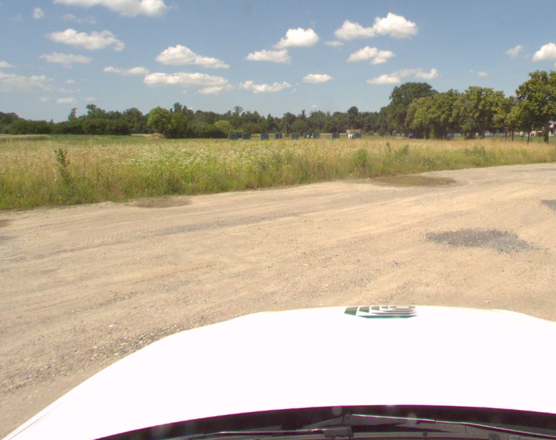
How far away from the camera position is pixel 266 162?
15.7 m

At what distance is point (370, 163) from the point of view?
17.7 meters

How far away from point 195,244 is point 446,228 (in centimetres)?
401

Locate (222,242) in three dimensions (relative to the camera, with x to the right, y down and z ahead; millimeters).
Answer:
(-778, 306, 7183)

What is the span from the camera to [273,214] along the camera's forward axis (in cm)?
940

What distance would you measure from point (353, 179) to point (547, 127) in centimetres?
4491

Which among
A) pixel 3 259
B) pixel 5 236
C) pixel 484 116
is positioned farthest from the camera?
pixel 484 116

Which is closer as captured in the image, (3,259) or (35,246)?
(3,259)

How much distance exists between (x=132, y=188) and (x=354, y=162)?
27.3ft

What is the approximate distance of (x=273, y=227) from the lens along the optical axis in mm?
7963

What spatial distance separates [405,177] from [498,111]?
5337 cm

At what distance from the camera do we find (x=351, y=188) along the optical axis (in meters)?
13.7

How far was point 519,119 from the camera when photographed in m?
53.6

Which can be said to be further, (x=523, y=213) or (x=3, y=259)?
(x=523, y=213)

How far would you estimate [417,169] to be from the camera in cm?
1845

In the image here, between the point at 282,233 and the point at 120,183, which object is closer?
the point at 282,233

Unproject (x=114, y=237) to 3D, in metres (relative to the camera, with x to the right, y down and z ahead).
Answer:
(-2.57, 0.21, 8.09)

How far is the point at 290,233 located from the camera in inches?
289

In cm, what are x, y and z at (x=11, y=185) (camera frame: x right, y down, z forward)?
(-609, -92, 1195)

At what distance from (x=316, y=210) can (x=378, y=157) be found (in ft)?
30.6

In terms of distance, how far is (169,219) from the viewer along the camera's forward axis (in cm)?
950

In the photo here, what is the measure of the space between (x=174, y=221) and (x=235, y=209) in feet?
5.08

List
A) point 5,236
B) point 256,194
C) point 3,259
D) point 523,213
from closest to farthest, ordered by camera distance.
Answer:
point 3,259 → point 523,213 → point 5,236 → point 256,194
